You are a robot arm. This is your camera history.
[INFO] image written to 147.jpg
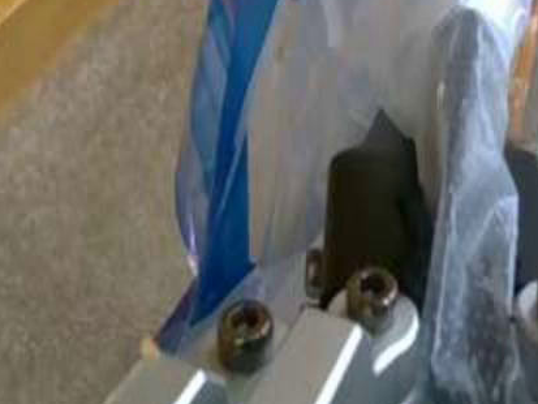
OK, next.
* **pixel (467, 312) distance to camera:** 0.11 m
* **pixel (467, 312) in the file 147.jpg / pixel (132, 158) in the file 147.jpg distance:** 0.47 m
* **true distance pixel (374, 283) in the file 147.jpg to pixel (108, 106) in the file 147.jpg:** 0.48 m
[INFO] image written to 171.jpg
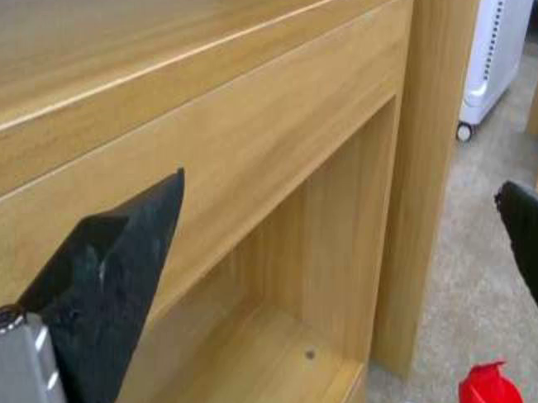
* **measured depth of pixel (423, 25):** 0.46 m
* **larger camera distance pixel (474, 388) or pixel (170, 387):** Pixel (170, 387)
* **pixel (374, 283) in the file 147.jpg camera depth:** 0.10 m
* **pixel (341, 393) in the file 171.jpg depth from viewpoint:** 0.56 m
